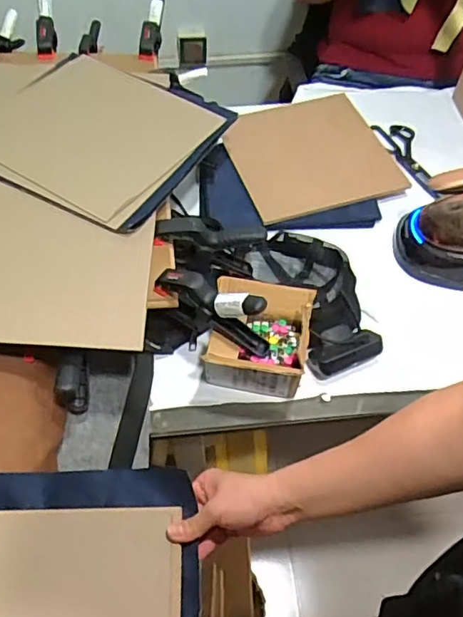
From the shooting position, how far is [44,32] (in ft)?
3.413

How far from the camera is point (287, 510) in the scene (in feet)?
1.763

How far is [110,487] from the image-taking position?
578mm

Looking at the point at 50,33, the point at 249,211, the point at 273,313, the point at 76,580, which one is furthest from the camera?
the point at 50,33

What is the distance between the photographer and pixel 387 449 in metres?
0.487

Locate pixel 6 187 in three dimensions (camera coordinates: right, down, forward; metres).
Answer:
(-0.318, -0.171, 0.777)

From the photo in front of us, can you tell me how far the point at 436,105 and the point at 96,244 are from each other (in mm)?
850

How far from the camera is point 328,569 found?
4.331 ft

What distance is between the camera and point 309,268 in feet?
2.938

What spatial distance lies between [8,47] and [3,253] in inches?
21.40

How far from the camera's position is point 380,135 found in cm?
110.0

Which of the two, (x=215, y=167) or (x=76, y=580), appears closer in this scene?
(x=76, y=580)

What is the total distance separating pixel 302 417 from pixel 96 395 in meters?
0.294

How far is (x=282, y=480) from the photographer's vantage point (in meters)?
0.529

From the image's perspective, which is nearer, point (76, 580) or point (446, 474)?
point (446, 474)

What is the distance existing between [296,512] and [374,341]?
0.315 m

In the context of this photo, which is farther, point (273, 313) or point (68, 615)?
point (273, 313)

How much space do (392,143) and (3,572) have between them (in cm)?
97.9

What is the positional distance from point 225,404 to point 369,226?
414 millimetres

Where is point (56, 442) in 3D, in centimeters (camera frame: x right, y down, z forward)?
(-21.8, 16.7, 67.2)

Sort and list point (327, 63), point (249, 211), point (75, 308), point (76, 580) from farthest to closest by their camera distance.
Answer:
point (327, 63) → point (249, 211) → point (75, 308) → point (76, 580)

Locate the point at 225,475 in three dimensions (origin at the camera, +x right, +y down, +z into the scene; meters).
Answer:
(-0.007, 0.175, 0.567)

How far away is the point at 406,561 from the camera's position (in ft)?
4.281
